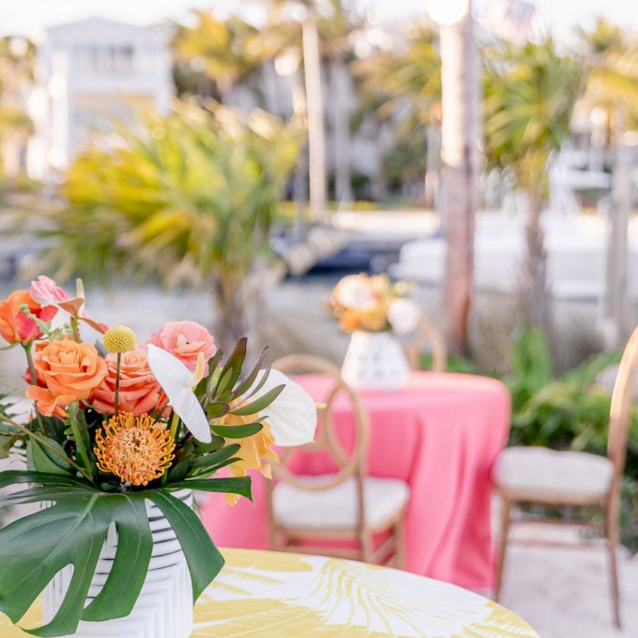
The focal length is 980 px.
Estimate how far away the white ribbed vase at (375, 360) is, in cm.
375.6
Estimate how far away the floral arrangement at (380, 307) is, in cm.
387.1
